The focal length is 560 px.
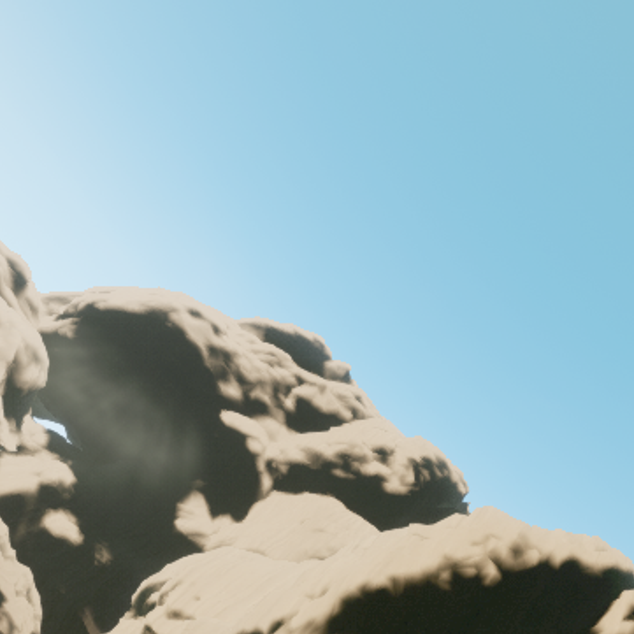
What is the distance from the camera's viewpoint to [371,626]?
25143 mm

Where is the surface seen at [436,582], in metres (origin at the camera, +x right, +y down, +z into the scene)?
(5.99, 13.05, 26.13)

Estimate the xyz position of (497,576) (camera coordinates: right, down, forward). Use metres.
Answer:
(8.86, 12.66, 25.36)

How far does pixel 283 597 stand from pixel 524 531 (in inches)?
549

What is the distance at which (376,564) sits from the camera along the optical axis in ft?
87.6

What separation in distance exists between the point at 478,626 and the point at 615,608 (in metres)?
6.63

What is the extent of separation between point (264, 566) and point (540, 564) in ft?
92.7

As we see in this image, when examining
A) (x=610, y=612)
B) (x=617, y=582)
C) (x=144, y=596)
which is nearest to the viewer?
(x=610, y=612)

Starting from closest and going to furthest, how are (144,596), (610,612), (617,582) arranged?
(610,612) → (617,582) → (144,596)

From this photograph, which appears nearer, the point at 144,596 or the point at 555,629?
the point at 555,629

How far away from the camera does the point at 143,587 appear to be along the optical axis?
50900 mm

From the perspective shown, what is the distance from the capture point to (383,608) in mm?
25359

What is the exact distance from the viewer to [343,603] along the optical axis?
87.2 ft

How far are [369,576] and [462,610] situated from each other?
472cm

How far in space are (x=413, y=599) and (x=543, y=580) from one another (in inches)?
258

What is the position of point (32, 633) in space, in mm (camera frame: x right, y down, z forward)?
(-30881, 35920, 67811)

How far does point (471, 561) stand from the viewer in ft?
86.0

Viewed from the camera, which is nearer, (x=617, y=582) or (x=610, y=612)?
(x=610, y=612)

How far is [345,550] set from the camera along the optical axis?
5366 cm

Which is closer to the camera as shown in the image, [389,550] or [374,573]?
[374,573]

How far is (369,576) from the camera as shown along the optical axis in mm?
26288

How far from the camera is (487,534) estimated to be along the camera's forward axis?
27182mm

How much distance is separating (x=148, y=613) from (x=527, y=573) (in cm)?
3072
